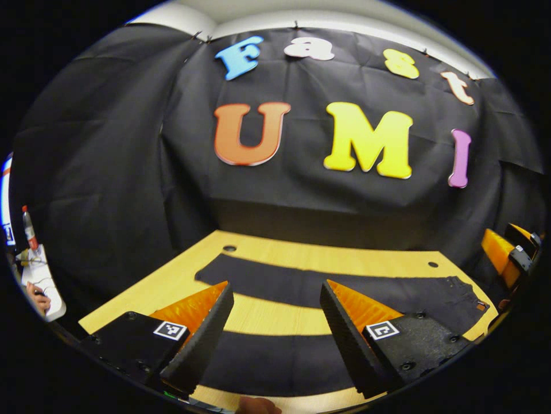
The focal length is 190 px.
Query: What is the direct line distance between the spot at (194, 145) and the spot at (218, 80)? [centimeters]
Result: 38 cm.
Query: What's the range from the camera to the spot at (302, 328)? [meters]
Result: 0.28 m.
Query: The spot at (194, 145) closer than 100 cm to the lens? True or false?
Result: True.
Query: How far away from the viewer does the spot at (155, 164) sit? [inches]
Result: 25 in.
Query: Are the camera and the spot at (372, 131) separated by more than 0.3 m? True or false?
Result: True.
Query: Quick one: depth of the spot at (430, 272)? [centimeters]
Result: 44 cm.
